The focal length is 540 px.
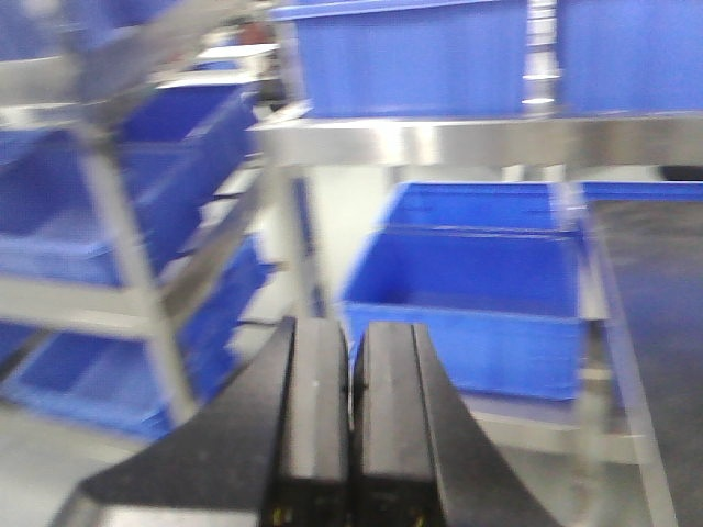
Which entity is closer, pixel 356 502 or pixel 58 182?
pixel 356 502

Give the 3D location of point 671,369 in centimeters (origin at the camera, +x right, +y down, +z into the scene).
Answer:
(26.5, 10.4, 43.7)

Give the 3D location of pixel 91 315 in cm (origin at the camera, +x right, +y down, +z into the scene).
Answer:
(-43.7, 13.5, 96.6)

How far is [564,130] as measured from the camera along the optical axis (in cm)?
66.1

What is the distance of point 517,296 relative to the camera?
43.75 inches

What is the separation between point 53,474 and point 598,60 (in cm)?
149.8

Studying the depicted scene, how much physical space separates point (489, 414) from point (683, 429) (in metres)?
0.577

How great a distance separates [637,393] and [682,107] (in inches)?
15.41

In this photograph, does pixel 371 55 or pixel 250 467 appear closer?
pixel 250 467

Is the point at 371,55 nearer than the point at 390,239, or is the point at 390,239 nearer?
the point at 371,55

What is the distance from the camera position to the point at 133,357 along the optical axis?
1329 mm

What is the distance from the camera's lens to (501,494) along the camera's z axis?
67 millimetres

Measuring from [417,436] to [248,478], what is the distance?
1.05 inches

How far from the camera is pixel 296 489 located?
0.241 ft

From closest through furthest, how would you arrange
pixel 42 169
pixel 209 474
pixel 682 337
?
pixel 209 474 → pixel 682 337 → pixel 42 169

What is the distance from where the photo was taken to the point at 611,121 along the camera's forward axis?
64.9 cm

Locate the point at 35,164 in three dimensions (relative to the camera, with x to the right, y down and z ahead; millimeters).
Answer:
(-605, -151, 1093)

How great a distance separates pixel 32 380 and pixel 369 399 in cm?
134.5

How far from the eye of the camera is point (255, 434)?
0.074 m

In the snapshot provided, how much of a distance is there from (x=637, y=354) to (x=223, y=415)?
0.473 meters

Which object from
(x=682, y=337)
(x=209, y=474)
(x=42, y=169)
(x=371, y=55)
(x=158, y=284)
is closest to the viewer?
(x=209, y=474)

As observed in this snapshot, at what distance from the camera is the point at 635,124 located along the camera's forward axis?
0.644 metres

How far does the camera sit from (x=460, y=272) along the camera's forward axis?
3.689 ft
